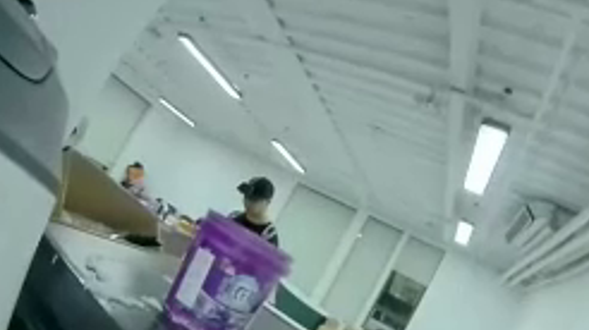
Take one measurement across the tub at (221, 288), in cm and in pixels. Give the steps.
Actual size ~ 13.8 cm
Opposite edges: (182, 259), (262, 307)
Apparent size = sqrt((262 - 182)**2 + (307 - 259)**2) = 93 px
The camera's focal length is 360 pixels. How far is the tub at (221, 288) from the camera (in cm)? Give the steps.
Depth = focal length * actual size / apparent size = 360 * 13.8 / 93 = 53.4 cm
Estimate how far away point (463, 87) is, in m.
2.155
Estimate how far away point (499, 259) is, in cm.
424.8
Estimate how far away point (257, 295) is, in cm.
51.9
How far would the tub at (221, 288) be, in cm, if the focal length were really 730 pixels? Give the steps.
Depth = focal length * actual size / apparent size = 730 * 13.8 / 93 = 108.3 cm
